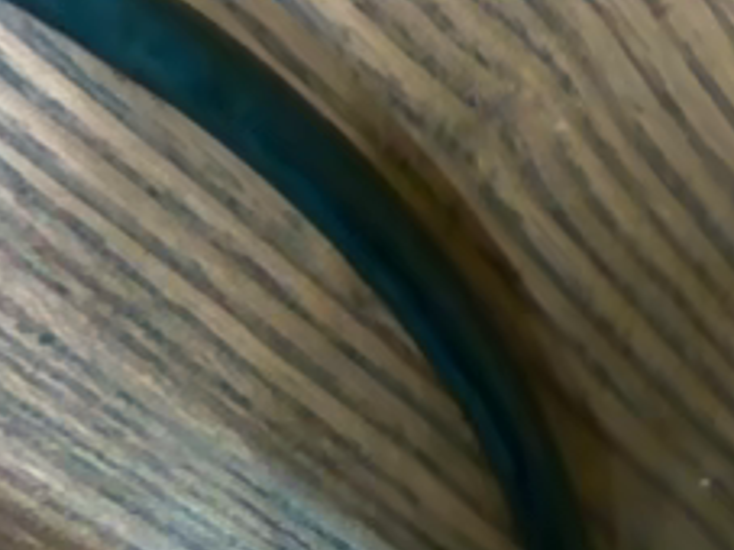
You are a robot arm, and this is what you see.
How far does the camera sit from point x=712, y=37?
Options: 0.03 metres | 0.02 metres | 0.07 metres | 0.05 metres
0.07 metres

Does point x=447, y=357 fall at a range of less than 0.17 metres from the camera?
Options: Yes | No
Yes

0.17 metres — is point x=438, y=383 closer than that to the camera?
Options: Yes | No
Yes

How far into the scene is point x=82, y=380, counting from the camera?
Options: 0.08 metres | 0.04 metres | 0.02 metres | 0.01 metres
0.08 metres

What's the z-distance of point x=224, y=496 from the camera?
Options: 0.08 metres | 0.03 metres | 0.05 metres
0.08 metres

Estimate the camera's range to point x=137, y=367.
Options: 0.08 metres | 0.14 metres | 0.04 metres
0.08 metres

At what distance from the camera does point x=541, y=473 appear?
Options: 0.08 metres | 0.35 metres | 0.22 metres | 0.13 metres
0.08 metres

